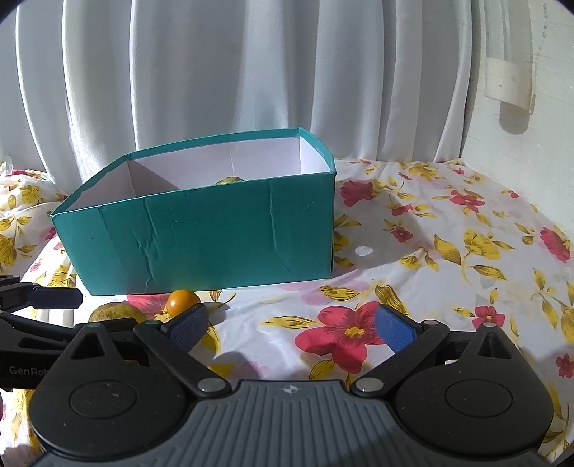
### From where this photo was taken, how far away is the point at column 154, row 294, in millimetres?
Approximately 248 millimetres.

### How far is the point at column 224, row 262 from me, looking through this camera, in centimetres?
Approximately 23.3 centimetres.

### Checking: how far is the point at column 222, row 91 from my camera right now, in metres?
Approximately 0.422 metres.

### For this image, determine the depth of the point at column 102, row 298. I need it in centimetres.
Approximately 24.1 centimetres.

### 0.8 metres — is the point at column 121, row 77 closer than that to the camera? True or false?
True.

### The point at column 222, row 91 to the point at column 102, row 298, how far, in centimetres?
Approximately 39.3 centimetres.

